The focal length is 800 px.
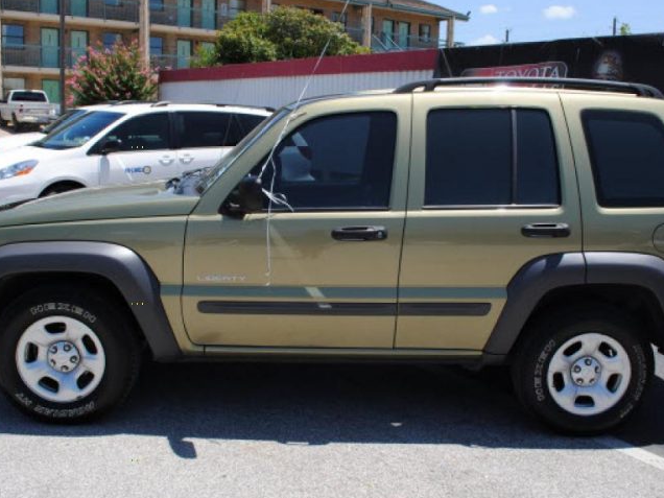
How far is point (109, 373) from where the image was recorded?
14.4 ft

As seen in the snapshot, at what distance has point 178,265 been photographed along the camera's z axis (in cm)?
431

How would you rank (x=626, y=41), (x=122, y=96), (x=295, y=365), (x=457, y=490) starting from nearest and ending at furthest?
(x=457, y=490), (x=295, y=365), (x=626, y=41), (x=122, y=96)

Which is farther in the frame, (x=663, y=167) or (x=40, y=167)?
(x=40, y=167)

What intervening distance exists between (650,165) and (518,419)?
1.66m

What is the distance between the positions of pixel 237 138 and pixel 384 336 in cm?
677

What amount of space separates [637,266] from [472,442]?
4.28 feet

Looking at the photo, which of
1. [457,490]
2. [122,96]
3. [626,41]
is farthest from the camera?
[122,96]

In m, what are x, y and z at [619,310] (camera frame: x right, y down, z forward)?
(1.60, 0.34, 4.42)

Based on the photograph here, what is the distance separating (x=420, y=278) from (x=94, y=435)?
1.96 m

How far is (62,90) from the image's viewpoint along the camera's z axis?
92.7ft

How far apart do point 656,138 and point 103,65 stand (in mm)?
22978

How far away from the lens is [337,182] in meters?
4.38

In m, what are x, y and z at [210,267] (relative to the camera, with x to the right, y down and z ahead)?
(-0.65, 0.10, 4.30)

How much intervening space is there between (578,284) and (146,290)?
2.32 metres

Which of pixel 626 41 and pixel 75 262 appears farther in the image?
pixel 626 41

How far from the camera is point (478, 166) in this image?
4.39 metres

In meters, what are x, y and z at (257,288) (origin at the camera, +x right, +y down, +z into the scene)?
(-0.40, 0.21, 4.31)

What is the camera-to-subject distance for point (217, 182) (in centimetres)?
439

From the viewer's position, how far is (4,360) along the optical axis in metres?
4.37

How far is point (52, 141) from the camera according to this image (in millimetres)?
10534

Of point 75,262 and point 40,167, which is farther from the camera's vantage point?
point 40,167

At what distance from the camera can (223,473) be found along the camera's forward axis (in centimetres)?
393
